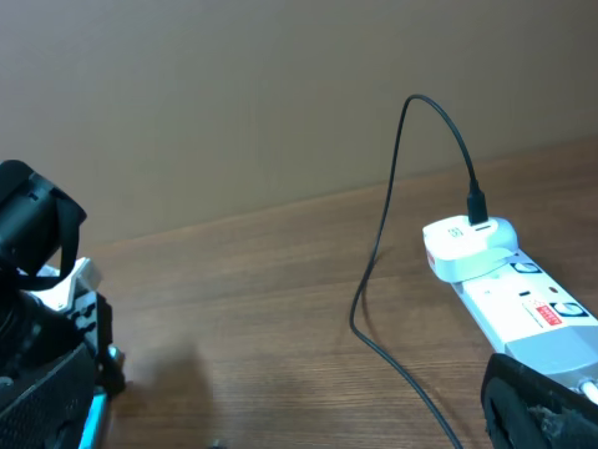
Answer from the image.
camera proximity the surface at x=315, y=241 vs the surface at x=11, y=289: the surface at x=11, y=289
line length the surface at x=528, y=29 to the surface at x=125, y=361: 60.4 centimeters
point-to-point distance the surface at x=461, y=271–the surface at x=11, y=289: 33.4 centimeters
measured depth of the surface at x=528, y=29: 49.0 centimeters
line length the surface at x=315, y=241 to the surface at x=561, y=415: 45.2 centimeters
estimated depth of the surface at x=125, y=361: 42.6 centimeters
